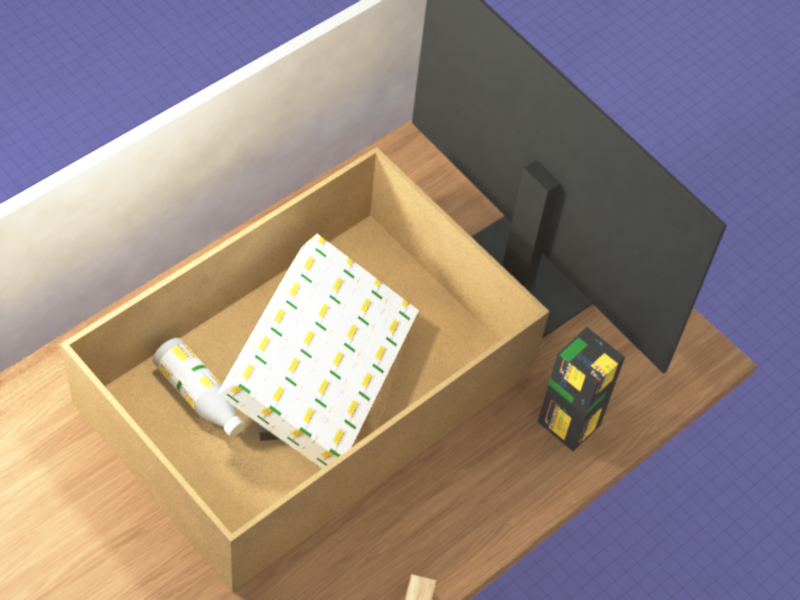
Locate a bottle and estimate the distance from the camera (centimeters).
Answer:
[196,385], 238.8 centimeters

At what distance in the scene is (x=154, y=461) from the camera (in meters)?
2.217

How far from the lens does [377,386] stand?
2.395m

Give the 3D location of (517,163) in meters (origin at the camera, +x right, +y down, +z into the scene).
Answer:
(0.182, -0.211, 2.444)

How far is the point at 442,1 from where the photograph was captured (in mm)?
2380

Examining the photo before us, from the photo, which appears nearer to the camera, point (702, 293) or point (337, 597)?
point (337, 597)

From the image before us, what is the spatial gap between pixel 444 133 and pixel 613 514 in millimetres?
1090

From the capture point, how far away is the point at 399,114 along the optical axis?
2939mm

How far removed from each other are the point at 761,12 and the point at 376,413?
2.190 metres

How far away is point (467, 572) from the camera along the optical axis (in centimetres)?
231.2

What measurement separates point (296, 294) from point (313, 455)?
244 millimetres

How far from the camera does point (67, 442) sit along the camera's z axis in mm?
2382

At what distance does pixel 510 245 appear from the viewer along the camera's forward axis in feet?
8.325

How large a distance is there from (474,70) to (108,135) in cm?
158.9

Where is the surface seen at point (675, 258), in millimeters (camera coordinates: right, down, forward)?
(388, -58, 2227)

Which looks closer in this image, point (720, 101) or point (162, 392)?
point (162, 392)

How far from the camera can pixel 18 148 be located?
373.2 centimetres

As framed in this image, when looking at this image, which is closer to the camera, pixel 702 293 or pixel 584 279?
pixel 584 279
